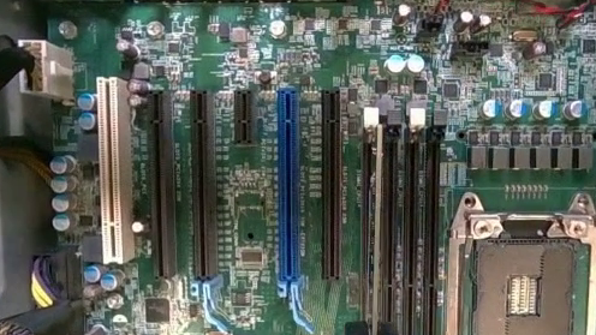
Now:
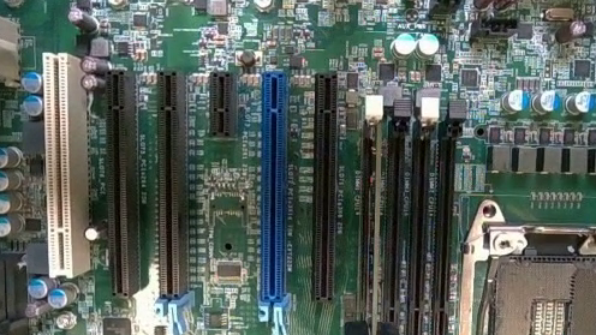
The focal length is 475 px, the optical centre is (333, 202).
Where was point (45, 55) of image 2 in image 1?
[98, 79]
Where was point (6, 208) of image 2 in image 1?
[65, 206]
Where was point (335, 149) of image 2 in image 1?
[340, 152]
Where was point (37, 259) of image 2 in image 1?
[91, 250]
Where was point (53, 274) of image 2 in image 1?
[106, 261]
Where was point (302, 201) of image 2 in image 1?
[312, 196]
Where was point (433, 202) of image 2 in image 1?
[422, 195]
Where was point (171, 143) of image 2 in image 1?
[202, 150]
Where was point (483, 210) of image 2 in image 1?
[465, 201]
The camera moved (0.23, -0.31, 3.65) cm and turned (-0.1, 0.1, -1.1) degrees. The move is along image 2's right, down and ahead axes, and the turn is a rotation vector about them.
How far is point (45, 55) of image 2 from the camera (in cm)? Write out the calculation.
Same point in image 1: (98, 79)
Lens distortion: small
Corrected for the turn = (98, 79) rotated by (0.1, -0.1, 1.1) degrees = (99, 74)
Disparity in x = 99 - 45 = 54 px
Pixels from centre = 99 - 333 = -234 px
Depth = (focal length * move right - pixels from centre * move ahead) / disparity = (475 * 0.23 - (-234) * 3.65) / 54 = (109.25 - (-854.1)) / 54 = 963.35 / 54 = 17.8 cm
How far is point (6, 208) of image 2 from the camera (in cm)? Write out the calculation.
Same point in image 1: (65, 206)
Lens distortion: small
Corrected for the turn = (65, 206) rotated by (0.1, -0.1, 1.1) degrees = (64, 200)
Disparity in x = 64 - 6 = 58 px
Pixels from centre = 64 - 333 = -269 px
Depth = (focal length * move right - pixels from centre * move ahead) / disparity = (475 * 0.23 - (-269) * 3.65) / 58 = (109.25 - (-981.85)) / 58 = 1091.1 / 58 = 18.8 cm
